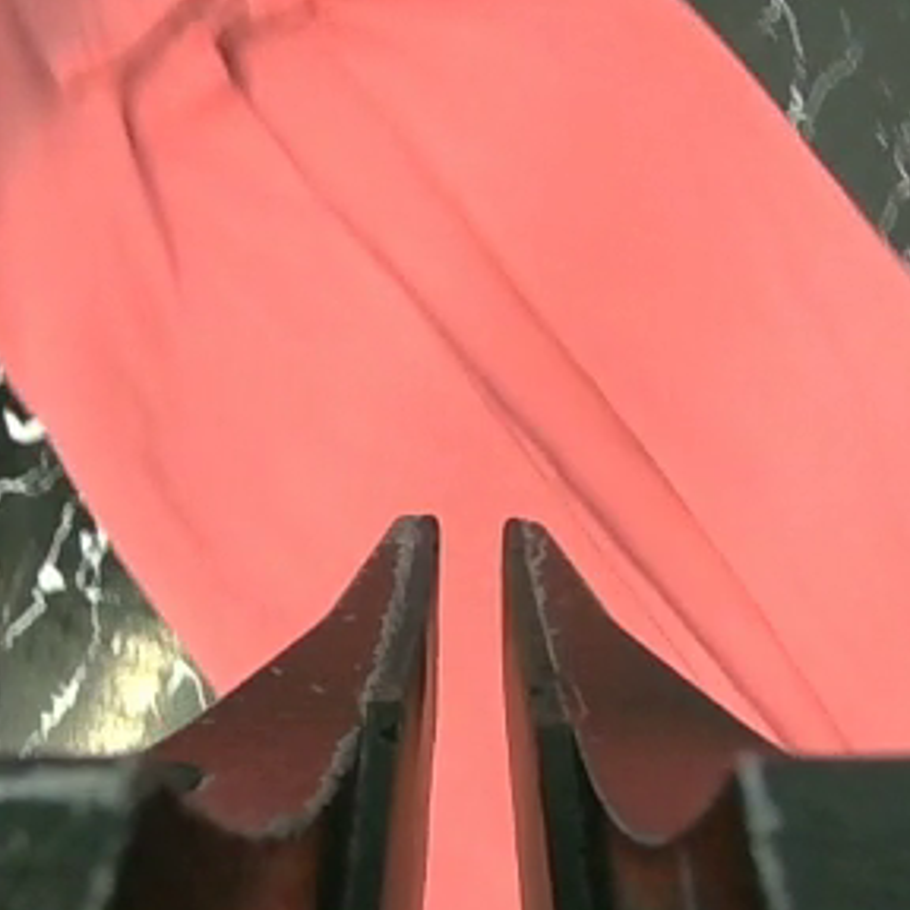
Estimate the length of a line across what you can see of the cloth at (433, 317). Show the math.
Real size ≈ 25.6 cm
Edge pixels: (118, 543), (756, 88)
Size in the image = √((756 − 118)² + (543 − 88)²) = 784 px
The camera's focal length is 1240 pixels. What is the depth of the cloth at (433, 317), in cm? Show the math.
Distance from the camera = focal length × real size / size in the image = 1240 × 25.6 / 784 = 40.5 cm
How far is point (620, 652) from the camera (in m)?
0.101
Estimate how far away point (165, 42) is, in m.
0.419
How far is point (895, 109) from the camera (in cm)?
41.8
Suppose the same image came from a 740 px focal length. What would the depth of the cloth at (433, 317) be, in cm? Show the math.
Distance from the camera = focal length × real size / size in the image = 740 × 25.6 / 784 = 24.2 cm
